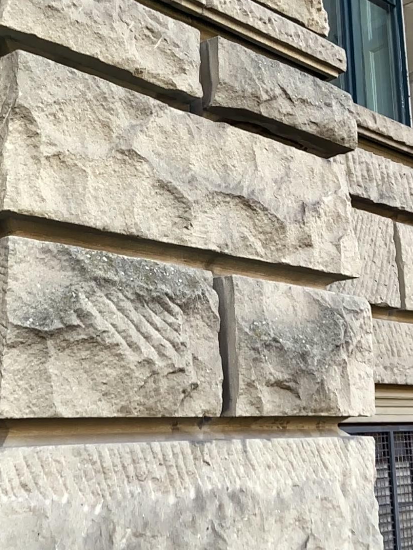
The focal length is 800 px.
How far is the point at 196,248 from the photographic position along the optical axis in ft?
8.01

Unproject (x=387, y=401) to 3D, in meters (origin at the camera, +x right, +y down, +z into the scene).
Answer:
(0.83, 0.58, 3.69)

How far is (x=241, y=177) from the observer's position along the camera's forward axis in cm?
262

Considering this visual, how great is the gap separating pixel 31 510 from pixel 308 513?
1.01 meters

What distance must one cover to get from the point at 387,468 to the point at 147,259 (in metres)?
1.55

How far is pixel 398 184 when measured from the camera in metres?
3.97

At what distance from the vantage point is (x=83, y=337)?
200 centimetres

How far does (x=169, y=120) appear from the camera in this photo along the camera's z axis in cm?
243

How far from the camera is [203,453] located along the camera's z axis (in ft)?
7.60

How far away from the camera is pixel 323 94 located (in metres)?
3.04

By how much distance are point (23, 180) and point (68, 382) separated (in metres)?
0.53

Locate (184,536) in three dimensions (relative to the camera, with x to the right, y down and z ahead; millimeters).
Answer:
(-58, 701, 2159)

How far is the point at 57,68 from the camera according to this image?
2.14 m

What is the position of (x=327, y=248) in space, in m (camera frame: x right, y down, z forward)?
(0.43, -0.10, 2.85)

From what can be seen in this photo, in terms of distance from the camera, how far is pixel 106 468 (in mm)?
2068

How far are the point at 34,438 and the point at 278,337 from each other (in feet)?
2.81
